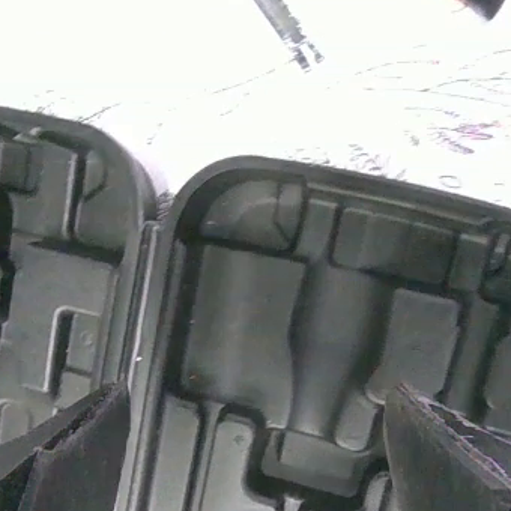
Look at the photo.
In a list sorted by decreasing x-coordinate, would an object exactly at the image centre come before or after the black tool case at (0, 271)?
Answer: before
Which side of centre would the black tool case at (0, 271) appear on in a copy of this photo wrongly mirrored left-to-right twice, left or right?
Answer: left
